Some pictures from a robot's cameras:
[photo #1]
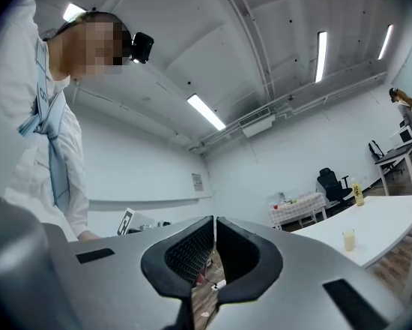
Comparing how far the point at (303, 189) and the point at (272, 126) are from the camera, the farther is the point at (272, 126).
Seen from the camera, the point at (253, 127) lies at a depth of 2.8 meters.
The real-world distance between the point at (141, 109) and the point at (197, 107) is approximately 1.1 meters.
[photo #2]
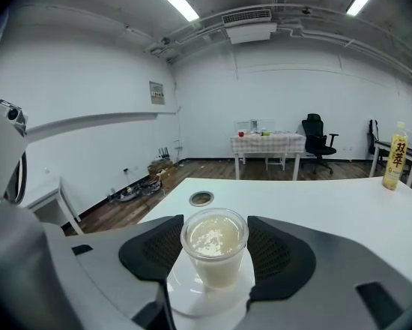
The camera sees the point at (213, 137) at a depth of 2.8 meters.
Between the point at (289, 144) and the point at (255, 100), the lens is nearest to the point at (289, 144).
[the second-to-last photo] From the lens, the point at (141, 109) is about 2.0 meters away.
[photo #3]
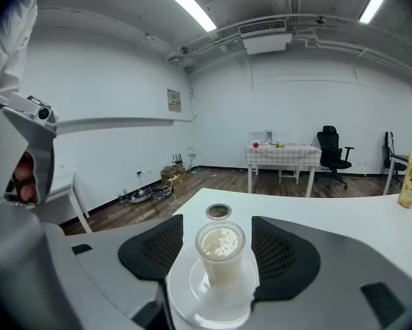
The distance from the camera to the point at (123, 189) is 1.8 meters.
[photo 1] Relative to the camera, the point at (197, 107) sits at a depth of 1.9 meters.
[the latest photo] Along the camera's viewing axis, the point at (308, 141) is 1.8 meters out.
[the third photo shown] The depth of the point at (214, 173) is 2.9 meters.
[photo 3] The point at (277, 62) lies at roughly 1.6 meters from the camera.
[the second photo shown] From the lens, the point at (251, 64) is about 1.8 meters away.
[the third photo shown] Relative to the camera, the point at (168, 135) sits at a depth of 2.5 meters.
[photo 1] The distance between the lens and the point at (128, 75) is 1.4 meters.
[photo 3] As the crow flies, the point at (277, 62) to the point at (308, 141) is 1.9 meters.
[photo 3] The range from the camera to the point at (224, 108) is 2.6 meters.
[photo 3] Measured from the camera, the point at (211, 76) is 2.5 meters away.
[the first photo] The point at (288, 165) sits 2.6 meters from the camera.
